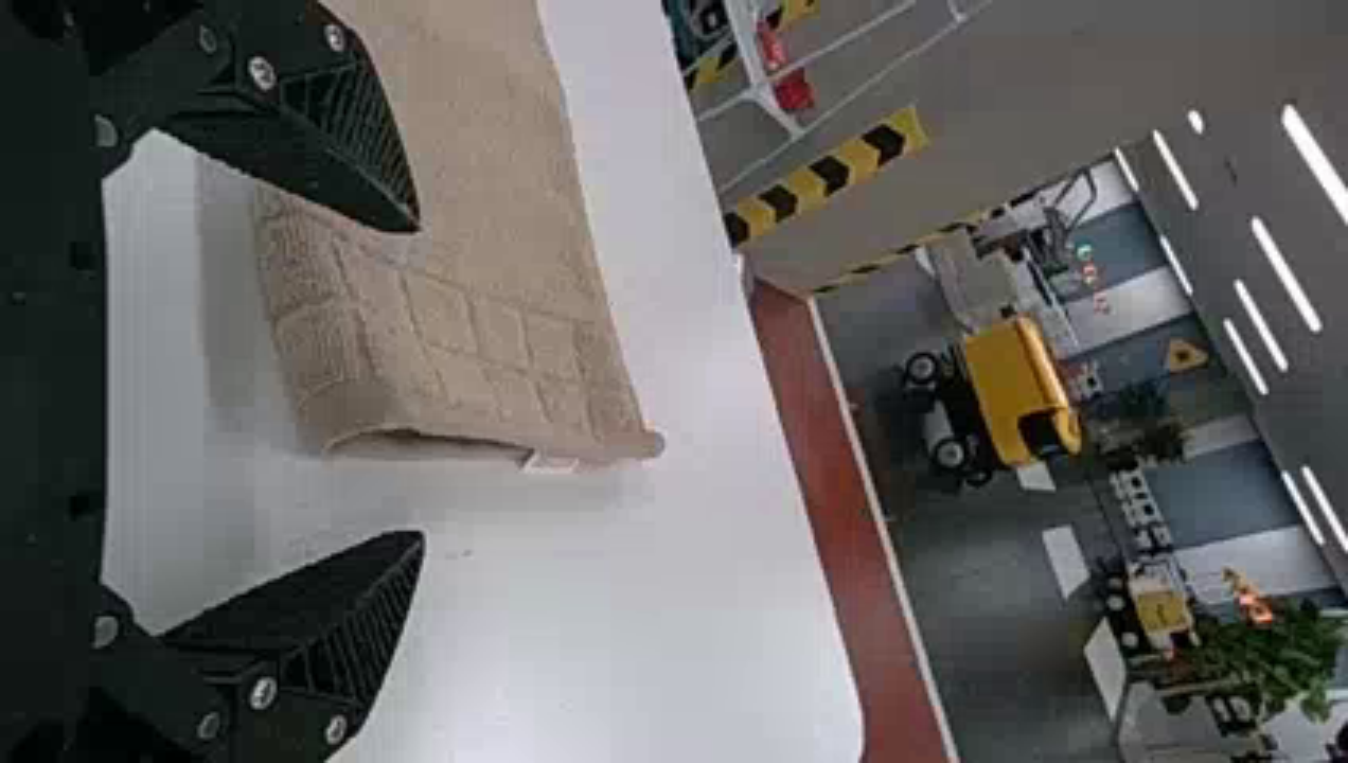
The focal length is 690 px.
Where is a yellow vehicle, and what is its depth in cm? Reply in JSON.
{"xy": [1031, 421], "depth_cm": 357.7}
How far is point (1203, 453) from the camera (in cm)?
1196.4
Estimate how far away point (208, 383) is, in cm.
18.8
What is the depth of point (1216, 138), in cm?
706.6
